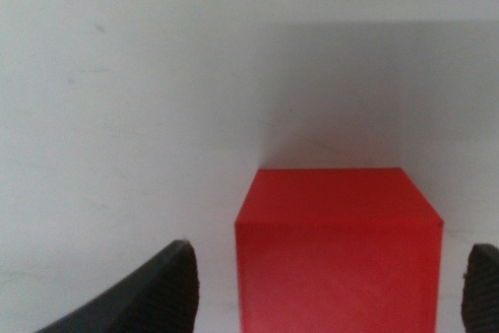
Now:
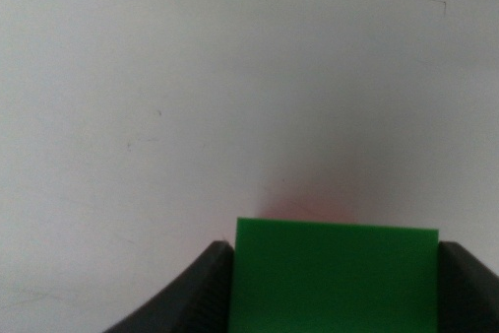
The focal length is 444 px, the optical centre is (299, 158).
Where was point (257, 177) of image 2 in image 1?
[254, 108]
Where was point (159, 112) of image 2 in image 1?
[102, 28]
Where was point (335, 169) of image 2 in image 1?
[364, 84]
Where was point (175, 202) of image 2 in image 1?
[150, 152]
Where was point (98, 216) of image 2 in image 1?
[57, 179]
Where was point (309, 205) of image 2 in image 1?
[331, 138]
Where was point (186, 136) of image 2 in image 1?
[146, 59]
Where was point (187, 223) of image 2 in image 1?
[171, 177]
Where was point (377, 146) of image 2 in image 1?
[426, 41]
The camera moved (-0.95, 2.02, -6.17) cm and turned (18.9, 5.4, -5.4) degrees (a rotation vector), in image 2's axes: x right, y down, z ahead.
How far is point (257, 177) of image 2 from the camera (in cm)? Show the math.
In image 1: (254, 108)
Lens distortion: small
Corrected for the turn = (254, 108) rotated by (-18.9, -5.4, 5.4) degrees = (208, 250)
Parallax in y = 250 − 177 = 73 px
Pixels from centre = 250 − 158 = 92 px
Depth = (focal length × move down − pixels from centre × move ahead) / parallax = (444 × 2.02 − 92 × (-6.17)) / 73 = (896.88 − (-567.64)) / 73 = 1464.52 / 73 = 20.1 cm
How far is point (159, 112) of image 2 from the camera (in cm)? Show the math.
In image 1: (102, 28)
Lens distortion: small
Corrected for the turn = (102, 28) rotated by (-18.9, -5.4, 5.4) degrees = (67, 156)
Parallax in x = 67 − 159 = -92 px
Pixels from centre = 67 − 299 = -232 px
Depth = (focal length × move right − pixels from centre × move ahead) / parallax = (444 × (-0.95) − (-232) × (-6.17)) / (-92) = (-421.8 − 1431.44) / (-92) = -1853.24 / (-92) = 20.1 cm
